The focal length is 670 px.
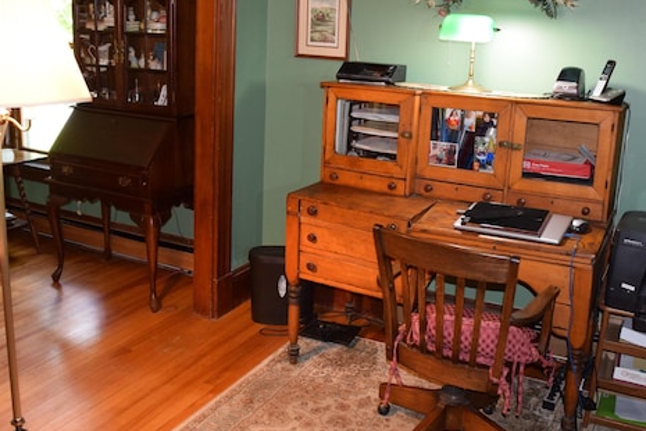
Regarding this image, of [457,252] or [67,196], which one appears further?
[67,196]

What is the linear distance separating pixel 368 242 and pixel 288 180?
1.05 m

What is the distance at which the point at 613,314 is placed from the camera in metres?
2.58

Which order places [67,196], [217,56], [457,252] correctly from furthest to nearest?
[67,196]
[217,56]
[457,252]

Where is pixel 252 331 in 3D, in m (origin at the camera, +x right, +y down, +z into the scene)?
(-0.35, 0.58, 3.42)

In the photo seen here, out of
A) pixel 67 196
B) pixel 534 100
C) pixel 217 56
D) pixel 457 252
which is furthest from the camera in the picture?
pixel 67 196

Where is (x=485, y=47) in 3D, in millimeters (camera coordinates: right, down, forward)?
(756, -778, 3066)

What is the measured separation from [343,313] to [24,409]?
5.18 ft

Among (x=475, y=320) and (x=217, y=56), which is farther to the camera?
(x=217, y=56)

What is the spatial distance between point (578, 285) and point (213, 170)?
1.86 meters

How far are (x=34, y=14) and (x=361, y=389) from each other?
76.0 inches

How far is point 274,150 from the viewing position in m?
3.73

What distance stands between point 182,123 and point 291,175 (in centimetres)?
66

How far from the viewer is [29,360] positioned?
3110 millimetres

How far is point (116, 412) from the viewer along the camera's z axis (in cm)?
274

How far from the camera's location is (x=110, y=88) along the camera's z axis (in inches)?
154

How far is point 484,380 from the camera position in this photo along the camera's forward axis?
2.16m

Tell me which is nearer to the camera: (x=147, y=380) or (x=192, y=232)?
(x=147, y=380)

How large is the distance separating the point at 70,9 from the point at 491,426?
368 cm

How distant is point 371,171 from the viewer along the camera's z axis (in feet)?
9.99

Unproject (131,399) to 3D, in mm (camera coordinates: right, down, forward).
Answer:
(-781, 750, 2830)

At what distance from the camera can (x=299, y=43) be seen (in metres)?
3.49

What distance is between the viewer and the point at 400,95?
2.91 meters
